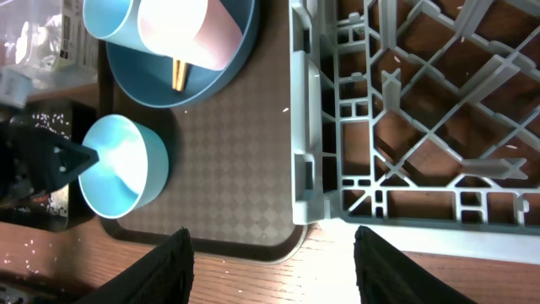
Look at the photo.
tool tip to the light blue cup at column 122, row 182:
34 centimetres.
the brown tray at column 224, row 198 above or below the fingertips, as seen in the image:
Above.
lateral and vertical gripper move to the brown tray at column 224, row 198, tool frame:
Left by 5 centimetres, down by 10 centimetres.
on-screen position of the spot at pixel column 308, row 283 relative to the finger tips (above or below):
Below.
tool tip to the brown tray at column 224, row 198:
22 centimetres.
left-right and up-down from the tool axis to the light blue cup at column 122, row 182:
Left by 20 centimetres, down by 12 centimetres.
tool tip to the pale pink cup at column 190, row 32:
20 centimetres.
